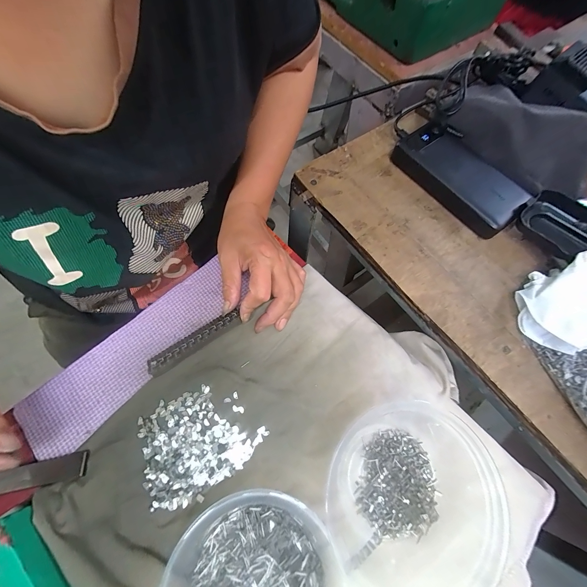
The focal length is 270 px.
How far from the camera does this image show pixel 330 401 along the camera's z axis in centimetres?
26.6

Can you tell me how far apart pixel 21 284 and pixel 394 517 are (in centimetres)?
48.7

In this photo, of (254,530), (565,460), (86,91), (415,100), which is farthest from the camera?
(415,100)

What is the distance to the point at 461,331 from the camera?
0.27 meters

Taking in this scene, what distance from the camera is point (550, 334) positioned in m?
0.25

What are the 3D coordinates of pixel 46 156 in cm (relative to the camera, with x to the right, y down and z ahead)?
(-15.2, -8.5, 16.8)

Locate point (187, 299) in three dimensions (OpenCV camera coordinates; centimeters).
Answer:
(-11.6, 0.6, 29.9)

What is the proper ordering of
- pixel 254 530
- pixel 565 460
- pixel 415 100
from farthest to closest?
1. pixel 415 100
2. pixel 565 460
3. pixel 254 530

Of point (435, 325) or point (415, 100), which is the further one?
point (415, 100)

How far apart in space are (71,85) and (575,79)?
0.47 meters

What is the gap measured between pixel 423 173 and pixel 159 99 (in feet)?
0.91

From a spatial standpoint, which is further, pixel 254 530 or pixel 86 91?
pixel 254 530

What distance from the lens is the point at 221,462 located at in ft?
0.78

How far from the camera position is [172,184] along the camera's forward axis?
0.743 ft

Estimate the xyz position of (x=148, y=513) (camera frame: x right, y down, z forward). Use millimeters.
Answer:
(-117, 178, 221)

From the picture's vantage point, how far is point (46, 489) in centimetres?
22.1

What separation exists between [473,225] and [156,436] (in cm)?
39.0

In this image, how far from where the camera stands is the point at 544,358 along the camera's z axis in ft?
0.84

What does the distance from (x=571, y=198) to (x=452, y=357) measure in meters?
0.20

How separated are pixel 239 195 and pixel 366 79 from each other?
1.389 feet

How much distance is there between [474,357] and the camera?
0.850 feet

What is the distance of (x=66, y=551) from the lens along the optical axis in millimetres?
194

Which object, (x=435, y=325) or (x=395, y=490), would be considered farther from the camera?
(x=435, y=325)
